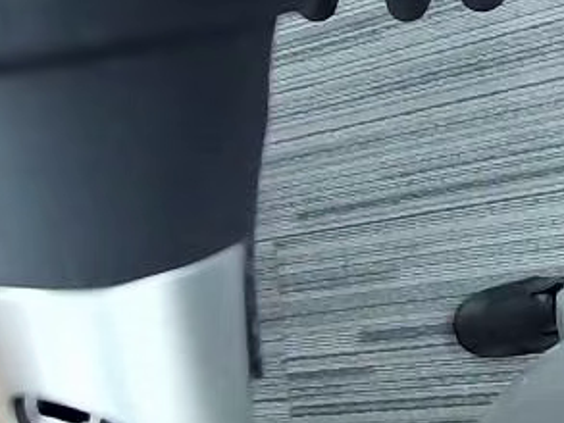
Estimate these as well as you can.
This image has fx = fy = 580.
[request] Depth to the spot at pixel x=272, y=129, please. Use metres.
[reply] About 0.731 m.
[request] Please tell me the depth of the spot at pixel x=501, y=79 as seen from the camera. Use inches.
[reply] The spot at pixel x=501, y=79 sits about 23.9 in away.
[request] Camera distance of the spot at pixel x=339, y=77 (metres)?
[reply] That's 0.697 m.
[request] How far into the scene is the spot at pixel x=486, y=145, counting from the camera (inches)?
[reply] It's roughly 24.0 in from the lens.
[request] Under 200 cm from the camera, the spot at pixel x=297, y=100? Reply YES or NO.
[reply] YES
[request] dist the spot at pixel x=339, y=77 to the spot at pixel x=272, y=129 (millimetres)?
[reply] approx 108 mm
